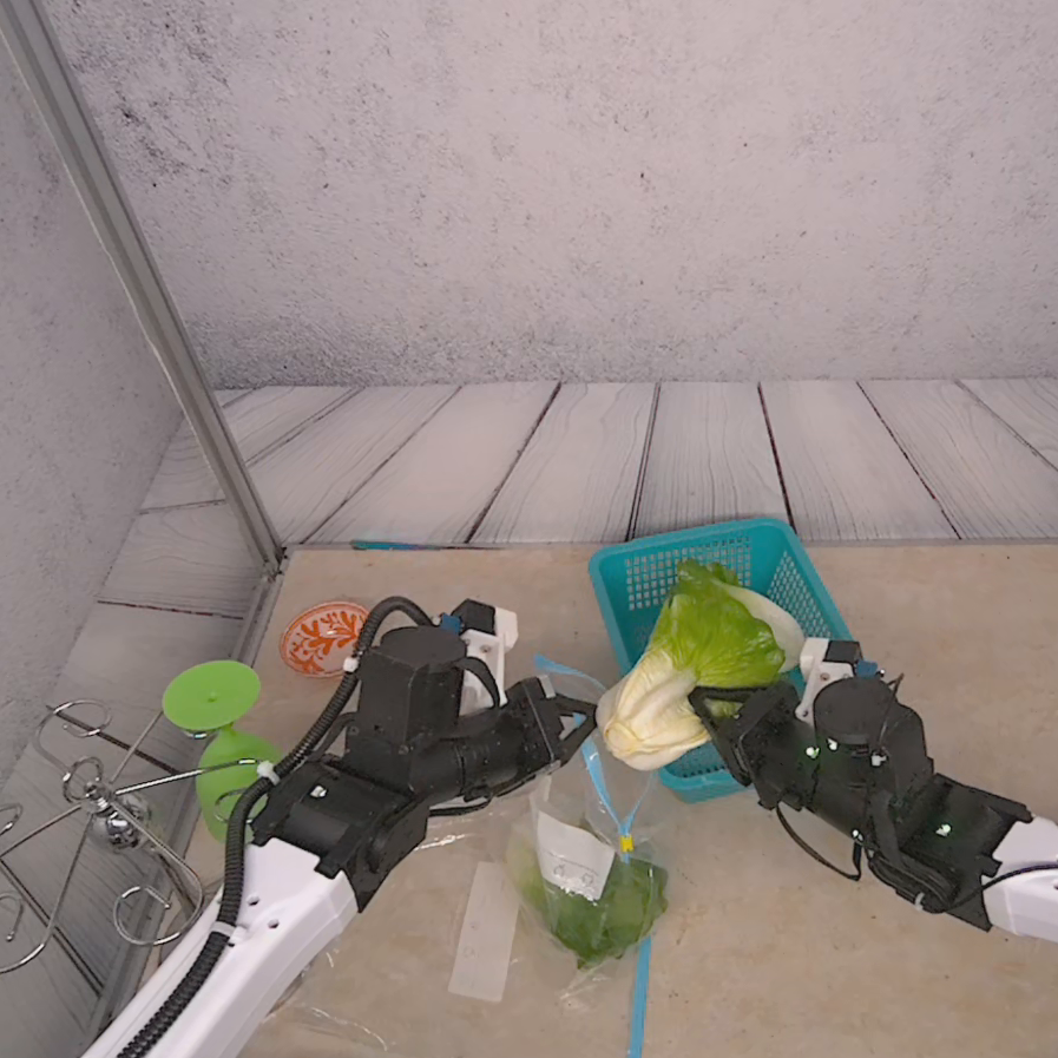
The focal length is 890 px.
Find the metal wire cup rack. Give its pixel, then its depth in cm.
(106, 793), 64.6 cm
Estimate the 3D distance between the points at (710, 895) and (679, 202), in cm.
71.6
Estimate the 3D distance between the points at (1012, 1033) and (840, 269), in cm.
78.9
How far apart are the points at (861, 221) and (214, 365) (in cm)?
75.5
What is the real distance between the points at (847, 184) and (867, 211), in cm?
3.8
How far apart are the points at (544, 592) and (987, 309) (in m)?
0.638
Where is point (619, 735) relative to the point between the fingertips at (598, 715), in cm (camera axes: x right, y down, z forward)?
1.9, 1.2, -3.3
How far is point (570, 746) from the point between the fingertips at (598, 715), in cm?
6.0
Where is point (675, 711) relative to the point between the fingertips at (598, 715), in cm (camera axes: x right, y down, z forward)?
6.4, -0.4, -1.0
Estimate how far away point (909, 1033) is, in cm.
83.1
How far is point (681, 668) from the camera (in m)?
0.762
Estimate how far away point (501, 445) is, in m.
1.153
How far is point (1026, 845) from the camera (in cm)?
56.0
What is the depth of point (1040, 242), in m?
0.951
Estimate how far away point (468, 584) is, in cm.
121.5
